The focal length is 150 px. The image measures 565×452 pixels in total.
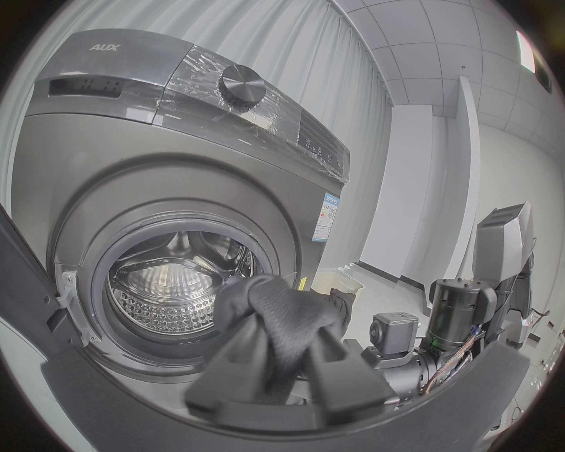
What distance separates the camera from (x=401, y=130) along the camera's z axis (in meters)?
1.866

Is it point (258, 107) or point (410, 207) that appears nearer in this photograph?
point (258, 107)

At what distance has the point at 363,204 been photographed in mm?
1795

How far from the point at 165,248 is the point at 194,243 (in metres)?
0.092

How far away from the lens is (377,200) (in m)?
2.146

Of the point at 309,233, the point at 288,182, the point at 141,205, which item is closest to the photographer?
the point at 141,205

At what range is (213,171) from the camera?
0.575ft

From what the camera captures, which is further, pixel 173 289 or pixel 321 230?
pixel 173 289

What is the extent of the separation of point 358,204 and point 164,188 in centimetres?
187.3

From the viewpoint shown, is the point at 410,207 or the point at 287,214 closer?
the point at 287,214

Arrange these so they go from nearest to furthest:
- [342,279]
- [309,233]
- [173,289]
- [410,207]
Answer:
[309,233]
[173,289]
[342,279]
[410,207]

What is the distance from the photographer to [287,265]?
1.036 feet

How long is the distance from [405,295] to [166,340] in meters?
2.305

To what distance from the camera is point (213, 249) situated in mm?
504

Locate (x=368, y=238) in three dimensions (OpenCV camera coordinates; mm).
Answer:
(1372, 203, 2221)

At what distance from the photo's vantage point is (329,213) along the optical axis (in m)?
0.347

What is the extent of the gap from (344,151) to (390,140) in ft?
8.710

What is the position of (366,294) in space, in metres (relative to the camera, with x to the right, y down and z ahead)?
(0.894, 0.724, 1.408)

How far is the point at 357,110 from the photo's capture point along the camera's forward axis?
1.206 m

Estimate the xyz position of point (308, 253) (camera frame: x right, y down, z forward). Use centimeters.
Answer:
(6.0, 6.2, 34.1)

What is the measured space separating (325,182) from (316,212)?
0.065 metres

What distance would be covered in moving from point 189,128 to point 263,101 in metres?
0.105

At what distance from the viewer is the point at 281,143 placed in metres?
0.207
